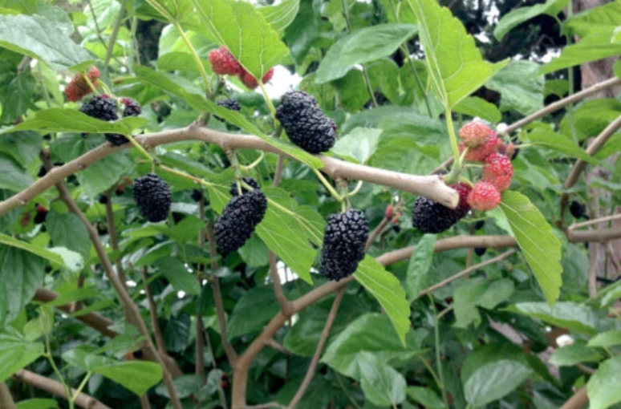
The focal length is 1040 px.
<question>Which is at a greater distance from the camera, the ripe black mulberry at pixel 343,244 or the thin twig at pixel 218,296? Reply in plain English.</question>
<answer>Given the ripe black mulberry at pixel 343,244 and the thin twig at pixel 218,296, the farther one from the lens is the thin twig.</answer>
<question>Which is at a greater distance from the camera, the surface at 6,269 or the green leaf at pixel 222,114? Reply in plain English.</question>
<answer>Given the surface at 6,269 and the green leaf at pixel 222,114, the farther one from the lens is the surface at 6,269.</answer>
<question>Which is at a greater distance from the camera, the leaf stem at pixel 194,57 or the surface at 171,317? Reply in plain English.</question>
<answer>Given the leaf stem at pixel 194,57 and the surface at 171,317, the farther one from the lens is the surface at 171,317.</answer>
<question>What's the camera's distance to the surface at 364,139? Reply in plain English.</question>
<answer>Relative to the camera, the surface at 364,139 sits at a depth of 370 millimeters.</answer>
<question>From where this photo was taken, how far away is the cluster of red berry at pixel 492,164? Reply in plain English.</question>
<answer>The photo places the cluster of red berry at pixel 492,164 at a depth of 340 millimeters.</answer>
<question>Can you measure the leaf stem at pixel 194,57 to the cluster of red berry at pixel 492,164? Reply in plain English.</question>
<answer>distance from the leaf stem at pixel 194,57 to the cluster of red berry at pixel 492,164 is roughly 105 millimeters</answer>
<question>Estimate how far from the lens the surface at 222,25 is. Reply in plain English.</question>
<answer>The surface at 222,25 is at a depth of 332 millimeters.</answer>
